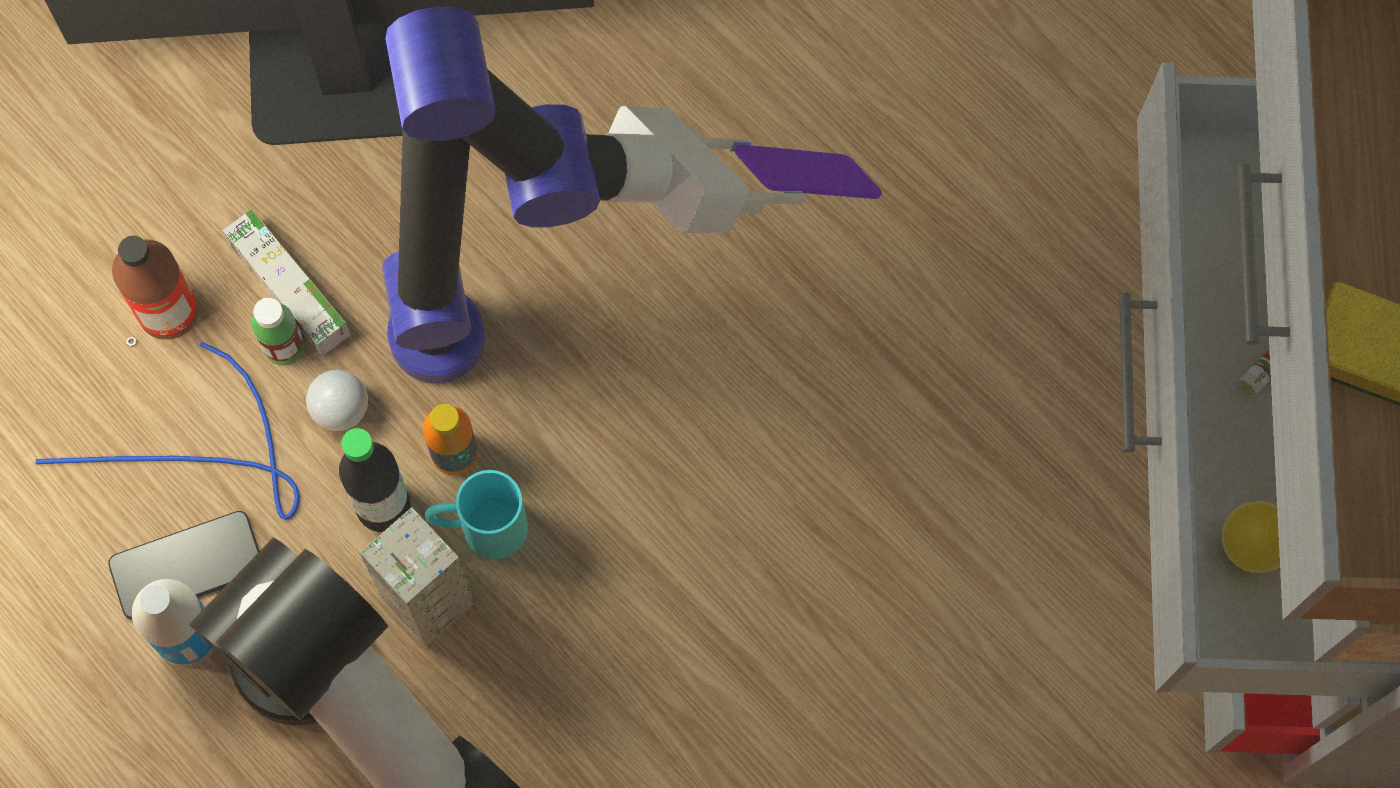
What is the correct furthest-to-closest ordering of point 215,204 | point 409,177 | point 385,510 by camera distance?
point 215,204
point 385,510
point 409,177

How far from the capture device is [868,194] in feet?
8.002

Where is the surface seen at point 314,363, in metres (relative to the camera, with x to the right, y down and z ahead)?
(-0.428, -0.034, 2.640)

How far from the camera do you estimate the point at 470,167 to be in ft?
8.913

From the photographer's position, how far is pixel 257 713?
2.515 m

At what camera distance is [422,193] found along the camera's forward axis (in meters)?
2.207

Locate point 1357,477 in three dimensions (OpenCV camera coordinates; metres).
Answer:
(0.541, 0.069, 1.958)

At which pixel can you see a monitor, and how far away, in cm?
(281, 62), 274.5 cm

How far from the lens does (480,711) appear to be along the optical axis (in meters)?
2.519

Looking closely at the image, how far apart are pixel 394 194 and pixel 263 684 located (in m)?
0.729

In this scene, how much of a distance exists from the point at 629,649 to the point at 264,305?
53.6 centimetres

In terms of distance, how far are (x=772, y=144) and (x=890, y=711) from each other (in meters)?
0.667

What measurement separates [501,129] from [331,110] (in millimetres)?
691

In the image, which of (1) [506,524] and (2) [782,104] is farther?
(2) [782,104]

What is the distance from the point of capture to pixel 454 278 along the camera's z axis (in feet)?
7.999

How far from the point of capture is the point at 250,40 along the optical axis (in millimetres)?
2753

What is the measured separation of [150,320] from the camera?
258.8 cm

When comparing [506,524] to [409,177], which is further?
[506,524]
